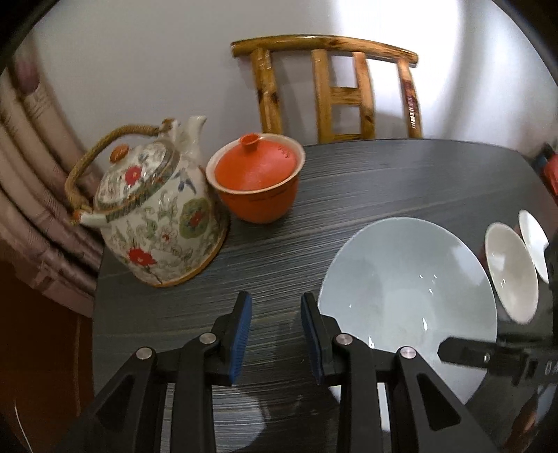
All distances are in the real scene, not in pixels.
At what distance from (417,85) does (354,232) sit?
1.609ft

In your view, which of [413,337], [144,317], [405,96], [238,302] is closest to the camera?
[238,302]

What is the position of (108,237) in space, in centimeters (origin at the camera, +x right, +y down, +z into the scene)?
(-13.2, -0.3, 13.2)

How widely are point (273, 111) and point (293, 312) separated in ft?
1.06

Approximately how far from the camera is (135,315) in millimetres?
177

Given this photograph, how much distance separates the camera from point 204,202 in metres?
0.17

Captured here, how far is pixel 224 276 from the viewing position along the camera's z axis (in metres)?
0.19

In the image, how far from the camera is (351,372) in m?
0.06

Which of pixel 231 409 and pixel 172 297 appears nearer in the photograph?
pixel 231 409

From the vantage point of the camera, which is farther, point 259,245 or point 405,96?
point 405,96

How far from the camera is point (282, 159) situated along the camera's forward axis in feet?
0.54

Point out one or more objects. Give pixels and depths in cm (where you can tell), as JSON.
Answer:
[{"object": "wall", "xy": [488, 69]}, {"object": "blue bowl", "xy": [408, 282], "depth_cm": 15.0}, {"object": "counter", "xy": [279, 261], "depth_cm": 19.7}, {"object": "chair", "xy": [334, 87], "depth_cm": 32.4}]

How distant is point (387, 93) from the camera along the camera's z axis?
368 mm

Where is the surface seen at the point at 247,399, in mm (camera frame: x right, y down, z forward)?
(-21, 123, 133)

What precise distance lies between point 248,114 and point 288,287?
394 mm

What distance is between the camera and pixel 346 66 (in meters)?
0.31

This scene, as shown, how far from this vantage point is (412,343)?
0.428ft

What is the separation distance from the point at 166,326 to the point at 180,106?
43.4 cm
